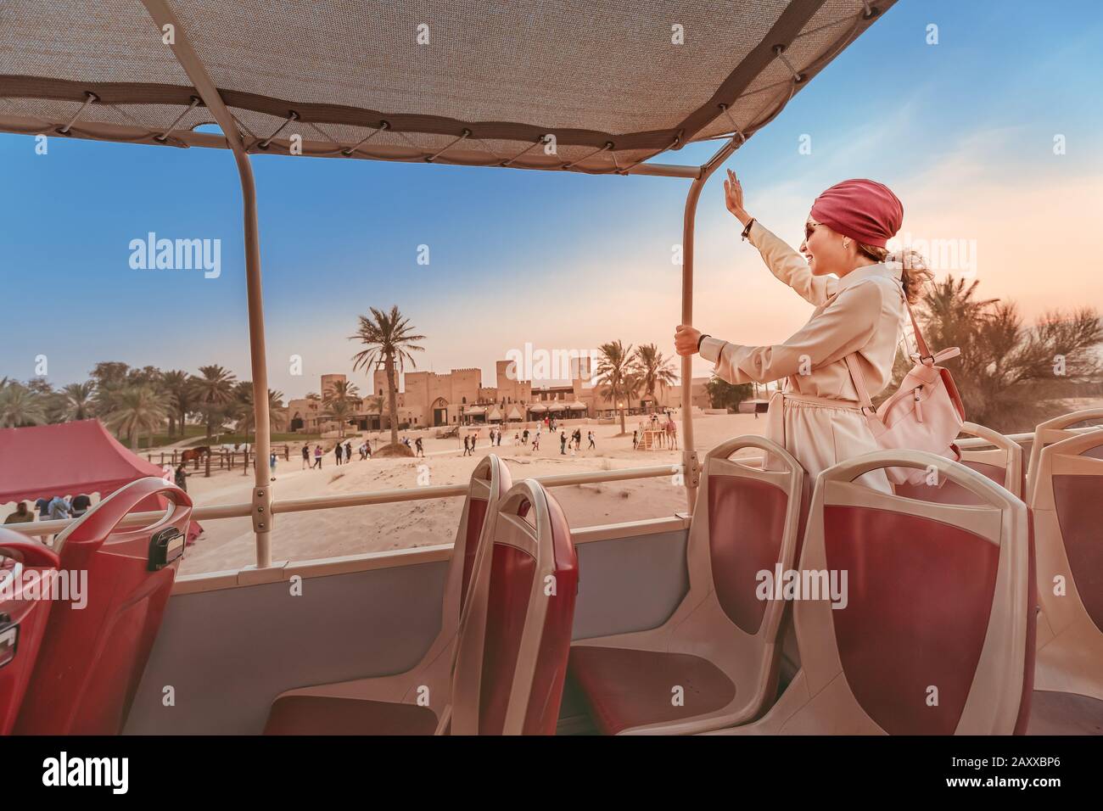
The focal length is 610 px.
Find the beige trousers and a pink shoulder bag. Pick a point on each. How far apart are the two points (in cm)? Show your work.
Beige trousers: at (822, 435), depth ≈ 173.5 cm
Pink shoulder bag: at (915, 408), depth ≈ 172.6 cm
Offset in the image plane ≈ 27.0 cm
Depth offset = 173.5 - 172.6 = 0.9 cm
Distance = √(offset in the image plane² + depth offset²) = √(27.0² + 0.9²) = 27.0 cm
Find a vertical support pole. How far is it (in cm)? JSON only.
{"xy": [257, 371], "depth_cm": 187.9}
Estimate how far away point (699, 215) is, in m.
2.139
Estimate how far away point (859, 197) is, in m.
1.735
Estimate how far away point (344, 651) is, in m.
1.861
